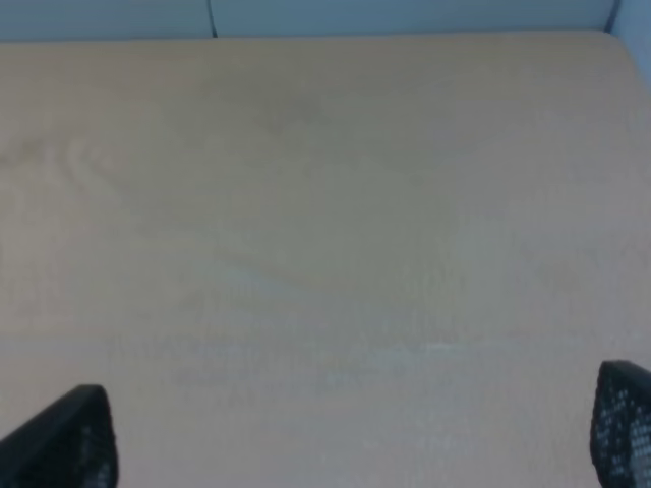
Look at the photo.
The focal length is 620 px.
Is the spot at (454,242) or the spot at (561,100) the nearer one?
spot at (454,242)
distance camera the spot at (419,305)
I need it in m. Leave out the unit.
0.462
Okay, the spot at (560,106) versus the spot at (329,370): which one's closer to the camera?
spot at (329,370)
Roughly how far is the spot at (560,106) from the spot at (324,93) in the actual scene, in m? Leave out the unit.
0.240
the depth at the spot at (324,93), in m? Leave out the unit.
0.645
